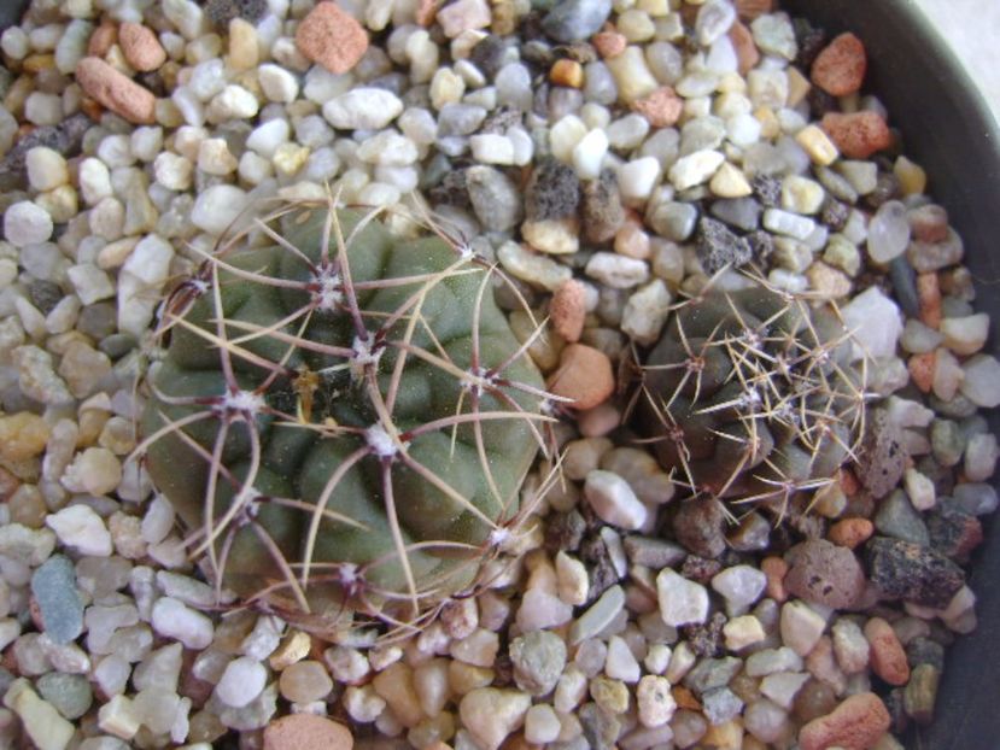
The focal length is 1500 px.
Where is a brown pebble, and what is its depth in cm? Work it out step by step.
Position in the image: (116, 91)
Opposite edges: (76, 64), (155, 118)
Size in the image = √((155 - 76)² + (118 - 64)²) = 96 px
Physical size ≈ 1.0 cm
Depth = focal length × physical size / size in the image = 1500 × 1.0 / 96 = 15.6 cm
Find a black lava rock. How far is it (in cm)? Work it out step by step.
Position in the image: (912, 572)
Opposite edges: (865, 554), (957, 590)
Size in the image = √((957 - 865)² + (590 - 554)²) = 99 px
Physical size ≈ 1.0 cm
Depth = focal length × physical size / size in the image = 1500 × 1.0 / 99 = 15.2 cm
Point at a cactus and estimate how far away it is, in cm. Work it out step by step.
Position in the image: (343, 419)
Opposite edges: (288, 205), (397, 625)
Size in the image = √((397 - 288)² + (625 - 205)²) = 434 px
Physical size ≈ 3.6 cm
Depth = focal length × physical size / size in the image = 1500 × 3.6 / 434 = 12.4 cm
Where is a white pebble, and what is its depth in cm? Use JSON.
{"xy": [363, 109], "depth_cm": 15.7}
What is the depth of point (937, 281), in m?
0.164
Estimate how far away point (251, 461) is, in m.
0.123
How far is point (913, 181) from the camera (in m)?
0.166
